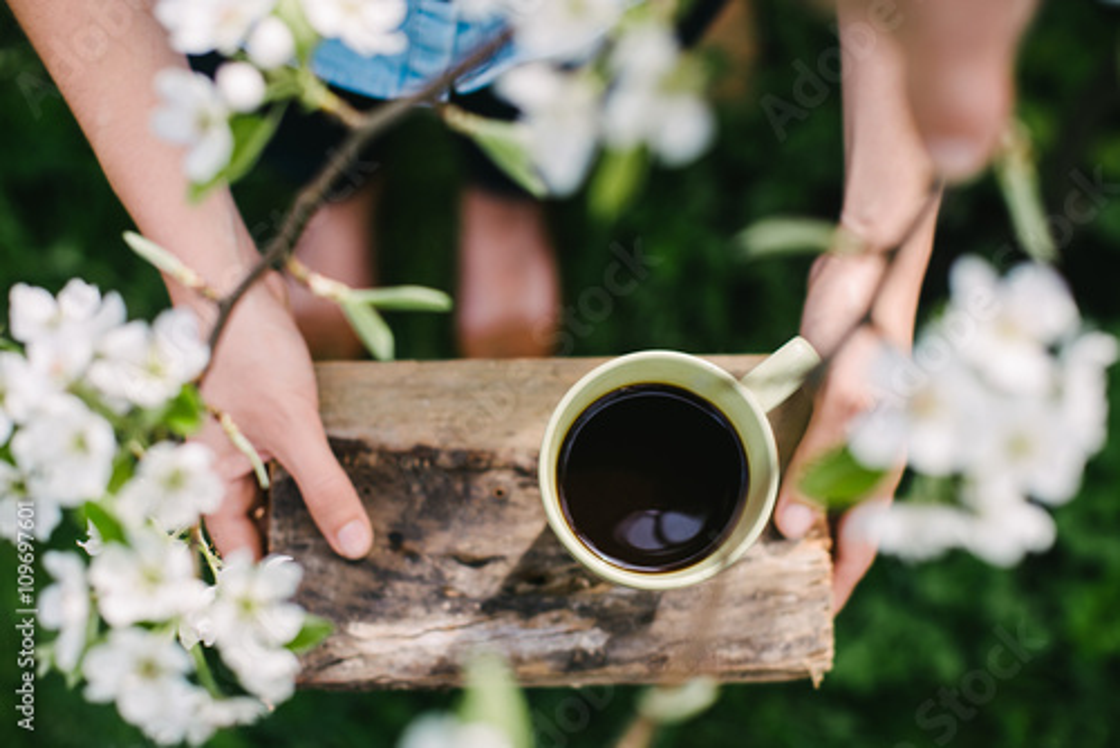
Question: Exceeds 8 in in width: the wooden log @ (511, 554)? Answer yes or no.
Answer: No.

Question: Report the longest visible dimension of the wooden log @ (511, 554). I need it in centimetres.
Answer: 22.7

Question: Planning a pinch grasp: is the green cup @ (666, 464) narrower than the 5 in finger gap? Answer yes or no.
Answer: Yes.

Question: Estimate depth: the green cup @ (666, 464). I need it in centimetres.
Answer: 50.9

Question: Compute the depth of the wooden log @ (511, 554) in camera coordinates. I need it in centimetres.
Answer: 49.7

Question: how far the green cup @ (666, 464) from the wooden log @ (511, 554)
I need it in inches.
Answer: 2.8

